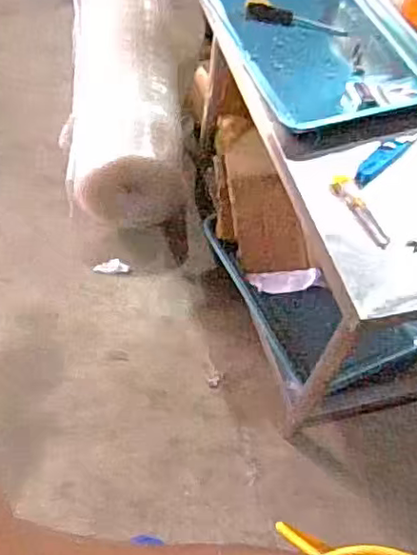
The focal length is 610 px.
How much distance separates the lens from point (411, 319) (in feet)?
5.134

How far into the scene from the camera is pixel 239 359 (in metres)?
1.668

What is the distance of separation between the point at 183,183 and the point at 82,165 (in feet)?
0.986

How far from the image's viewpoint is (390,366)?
62.74 inches

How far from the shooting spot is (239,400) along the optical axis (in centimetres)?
159.6

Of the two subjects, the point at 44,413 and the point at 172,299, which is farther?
the point at 172,299

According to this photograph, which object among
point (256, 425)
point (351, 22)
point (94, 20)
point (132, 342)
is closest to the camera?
point (351, 22)

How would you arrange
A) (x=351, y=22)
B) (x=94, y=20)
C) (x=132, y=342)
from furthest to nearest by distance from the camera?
1. (x=94, y=20)
2. (x=132, y=342)
3. (x=351, y=22)

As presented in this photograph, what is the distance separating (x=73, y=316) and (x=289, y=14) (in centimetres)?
98.1

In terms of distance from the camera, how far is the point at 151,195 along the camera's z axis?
177.2 cm

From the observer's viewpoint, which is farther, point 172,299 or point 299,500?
point 172,299

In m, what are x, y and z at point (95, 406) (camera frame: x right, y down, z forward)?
(-0.304, 0.346, 1.618)

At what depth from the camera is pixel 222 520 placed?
4.723 ft

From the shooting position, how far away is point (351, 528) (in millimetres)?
1417

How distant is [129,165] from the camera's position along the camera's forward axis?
5.674 ft

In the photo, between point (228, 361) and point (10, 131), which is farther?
point (10, 131)

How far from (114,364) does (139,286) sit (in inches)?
9.96

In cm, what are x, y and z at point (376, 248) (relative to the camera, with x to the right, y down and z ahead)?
(28.4, -4.8, 106.5)

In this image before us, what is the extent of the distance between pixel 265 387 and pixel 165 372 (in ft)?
0.920

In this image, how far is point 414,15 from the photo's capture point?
51.96 inches

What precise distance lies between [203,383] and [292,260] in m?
0.405

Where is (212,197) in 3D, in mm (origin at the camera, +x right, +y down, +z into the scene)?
(10, -227, 1751)

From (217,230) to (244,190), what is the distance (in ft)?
0.446
